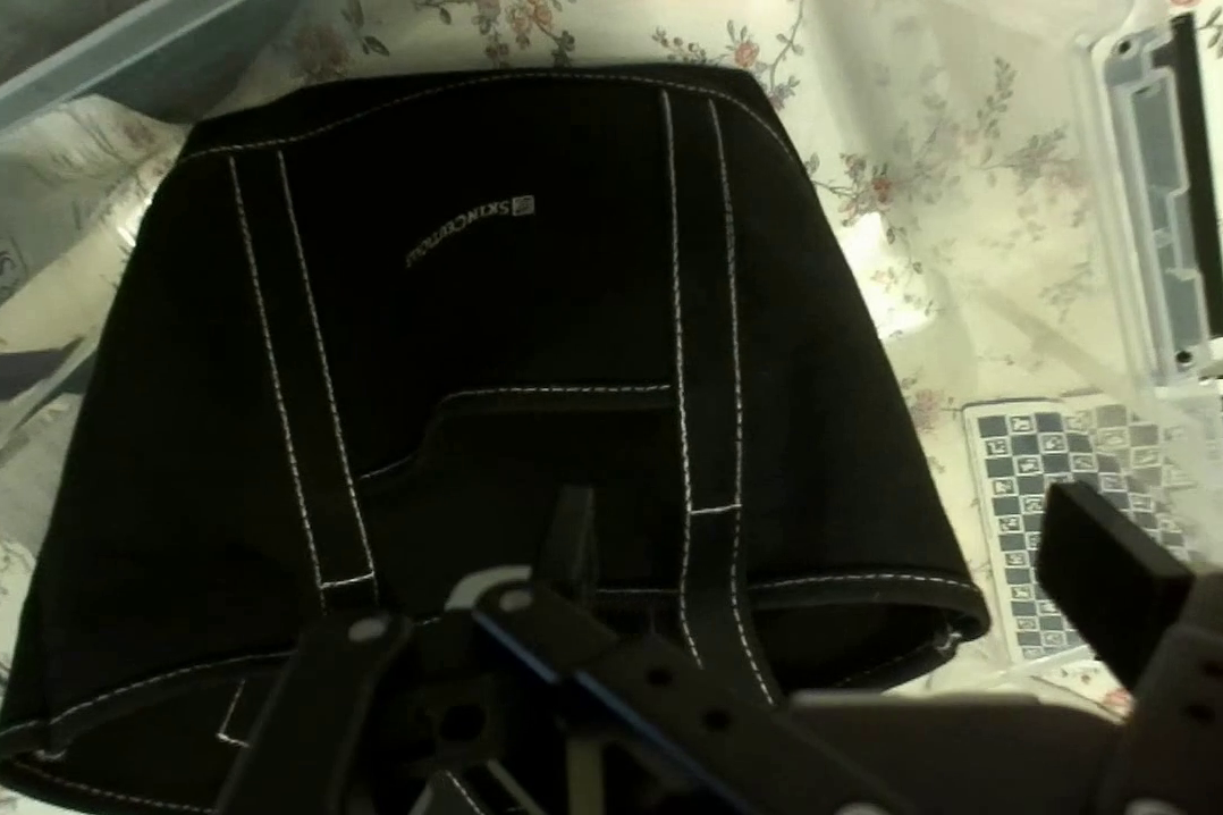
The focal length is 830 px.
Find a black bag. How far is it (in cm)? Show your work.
Location: (487, 296)
Endpoints: (61, 485), (875, 335)
Apparent size = √((875 − 61)² + (485 − 335)²) = 828 px
True size ≈ 35.7 cm
Distance from the camera = focal length × true size ÷ apparent size = 830 × 35.7 ÷ 828 = 35.8 cm
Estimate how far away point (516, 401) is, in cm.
33.8
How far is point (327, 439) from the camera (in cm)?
39.7
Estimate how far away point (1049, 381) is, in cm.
58.6
